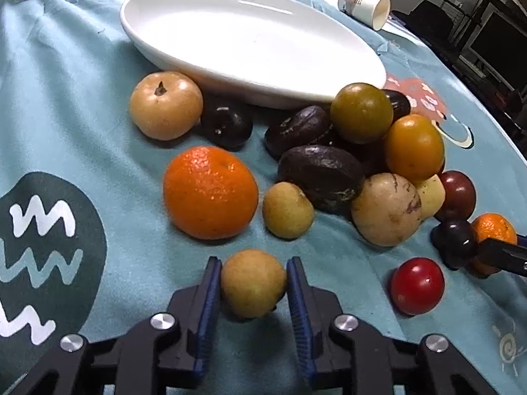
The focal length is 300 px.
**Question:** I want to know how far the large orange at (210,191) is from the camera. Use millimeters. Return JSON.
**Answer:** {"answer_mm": 126}

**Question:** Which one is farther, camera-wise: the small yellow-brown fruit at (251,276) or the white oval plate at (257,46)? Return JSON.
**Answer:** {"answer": "white oval plate"}

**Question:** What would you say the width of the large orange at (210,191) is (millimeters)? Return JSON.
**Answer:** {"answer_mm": 43}

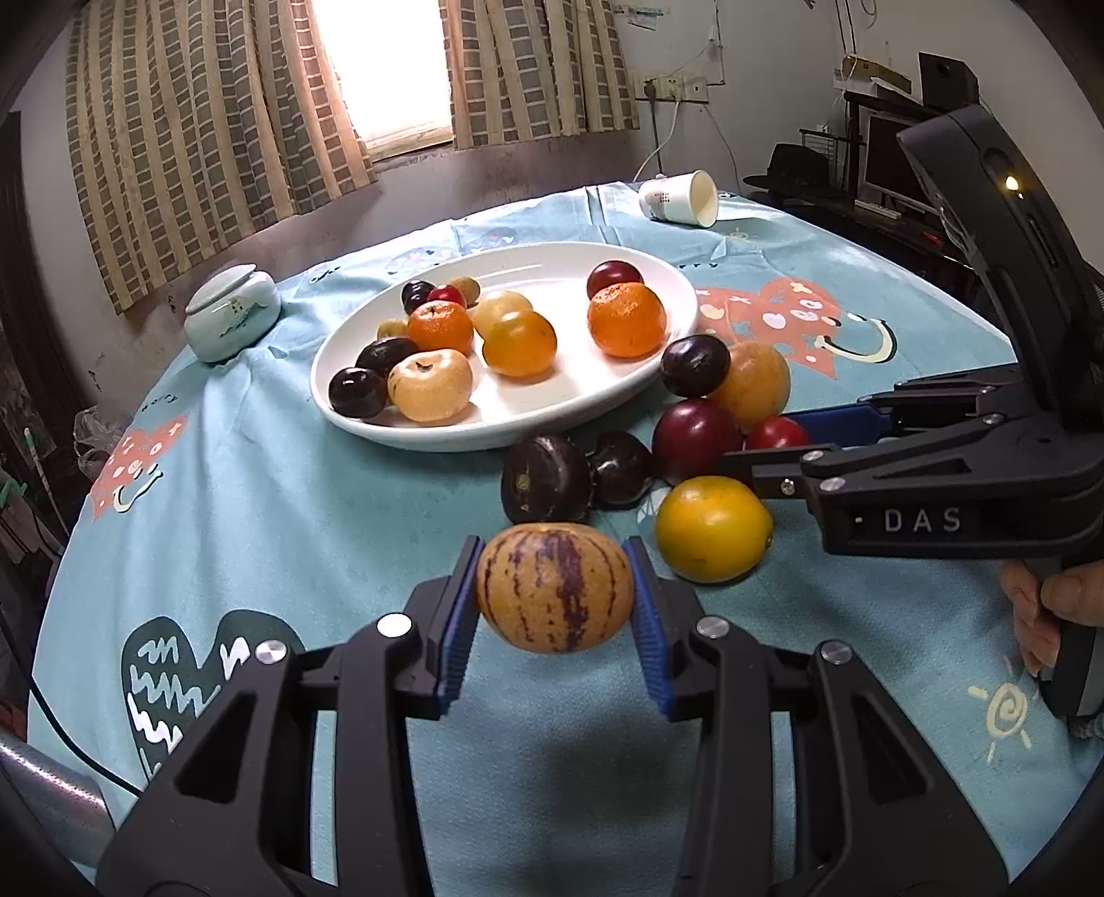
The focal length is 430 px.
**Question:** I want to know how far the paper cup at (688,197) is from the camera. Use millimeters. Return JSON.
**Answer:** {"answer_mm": 407}

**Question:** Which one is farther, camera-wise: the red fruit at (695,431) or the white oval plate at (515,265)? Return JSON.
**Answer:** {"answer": "white oval plate"}

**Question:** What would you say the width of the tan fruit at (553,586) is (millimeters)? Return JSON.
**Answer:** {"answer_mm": 38}

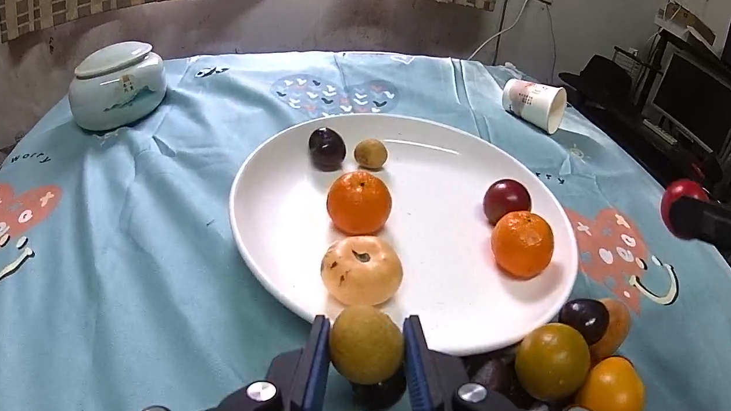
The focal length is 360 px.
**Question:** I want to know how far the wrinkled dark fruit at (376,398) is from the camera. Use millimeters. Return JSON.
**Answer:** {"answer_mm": 159}

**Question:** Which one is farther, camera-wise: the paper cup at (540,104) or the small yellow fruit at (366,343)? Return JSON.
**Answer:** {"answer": "paper cup"}

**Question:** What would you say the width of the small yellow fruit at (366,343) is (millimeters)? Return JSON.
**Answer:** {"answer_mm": 23}

